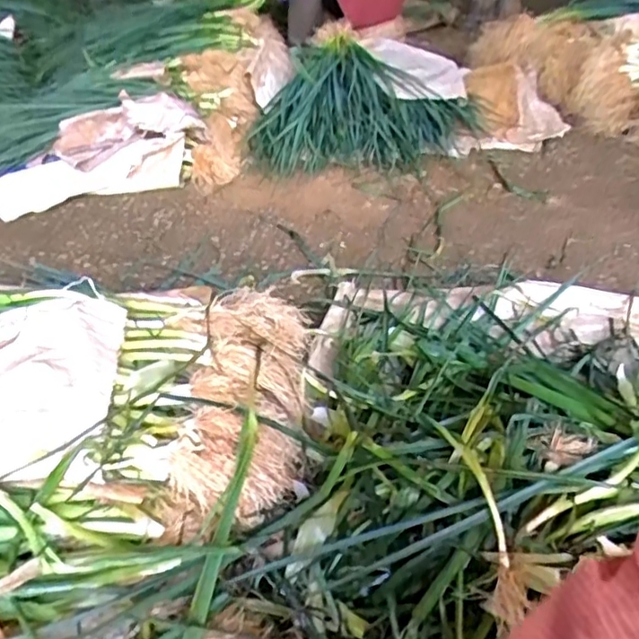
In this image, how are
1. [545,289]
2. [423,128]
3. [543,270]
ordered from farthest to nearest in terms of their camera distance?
[423,128], [543,270], [545,289]

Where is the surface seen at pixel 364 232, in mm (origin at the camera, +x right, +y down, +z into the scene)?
(104, -199, 1372)

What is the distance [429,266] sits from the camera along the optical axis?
1269 millimetres

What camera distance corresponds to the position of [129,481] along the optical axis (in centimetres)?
63.0

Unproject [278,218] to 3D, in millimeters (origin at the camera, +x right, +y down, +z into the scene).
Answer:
(-98, -243, 1442)

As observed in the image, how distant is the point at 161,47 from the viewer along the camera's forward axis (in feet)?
6.737

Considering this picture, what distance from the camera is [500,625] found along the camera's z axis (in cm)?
59.1

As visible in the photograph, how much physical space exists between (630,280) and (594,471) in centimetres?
68.4

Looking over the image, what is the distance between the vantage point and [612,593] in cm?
32.0

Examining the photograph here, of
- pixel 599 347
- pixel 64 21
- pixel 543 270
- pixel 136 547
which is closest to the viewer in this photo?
pixel 136 547

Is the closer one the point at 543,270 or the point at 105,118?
the point at 543,270

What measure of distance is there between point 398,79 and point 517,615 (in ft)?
5.205

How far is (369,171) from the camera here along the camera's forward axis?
63.69 inches

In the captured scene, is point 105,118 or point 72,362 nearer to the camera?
point 72,362

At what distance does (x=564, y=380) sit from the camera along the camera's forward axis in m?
0.885

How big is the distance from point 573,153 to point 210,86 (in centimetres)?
107.7

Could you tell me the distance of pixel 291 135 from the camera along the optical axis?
1.670 metres

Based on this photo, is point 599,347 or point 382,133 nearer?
point 599,347

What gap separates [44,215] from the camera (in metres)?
1.547

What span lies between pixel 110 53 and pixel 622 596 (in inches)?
86.27

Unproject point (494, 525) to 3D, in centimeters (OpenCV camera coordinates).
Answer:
(18.3, 21.5, 62.5)

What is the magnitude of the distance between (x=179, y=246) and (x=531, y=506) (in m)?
0.990

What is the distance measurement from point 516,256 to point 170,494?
0.931 m
